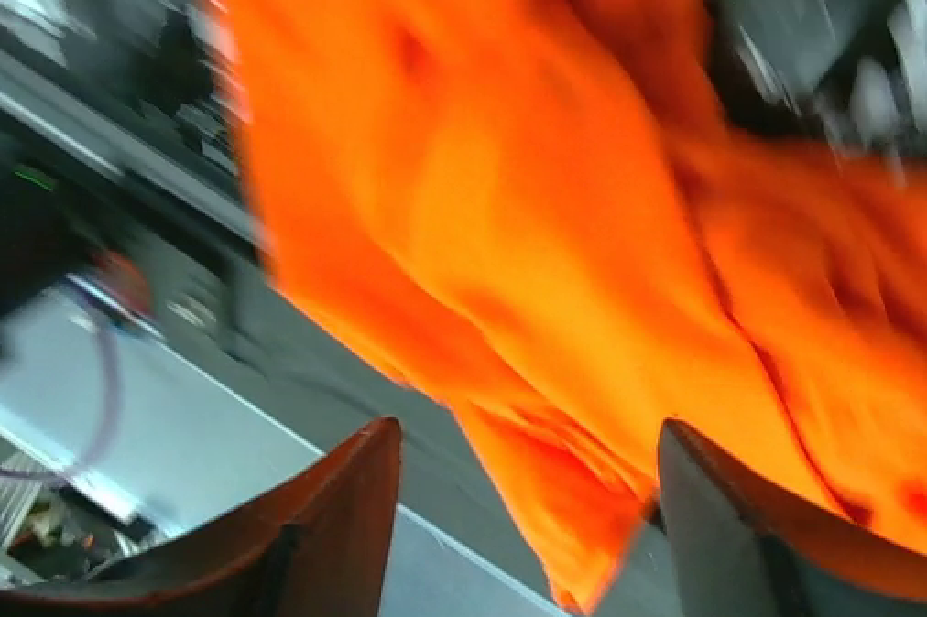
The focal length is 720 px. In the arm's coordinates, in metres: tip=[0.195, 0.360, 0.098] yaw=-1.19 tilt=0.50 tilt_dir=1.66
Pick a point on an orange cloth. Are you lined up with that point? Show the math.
Orange cloth: pixel (513, 200)
Where the gripper would land: (614, 307)
Offset right in the image ≈ -0.026 m
Offset up in the image ≈ 0.026 m
Image right, in the arm's axes = (cos(yaw), sin(yaw)) = (cos(-1.19), sin(-1.19)) = (0.372, -0.928)
Image up, in the arm's axes = (-sin(yaw), cos(yaw)) = (0.928, 0.372)
Move = offset right * image right + offset up * image up = -0.026 * (0.372, -0.928) + 0.026 * (0.928, 0.372) = (0.014, 0.034) m
Target = tip + move = (0.195, 0.360) + (0.014, 0.034) = (0.209, 0.394) m
Length of the move = sqrt(0.014^2 + 0.034^2) = 0.037 m
Lined up (within 0.02 m)? 0.037 >= 0.02, so no
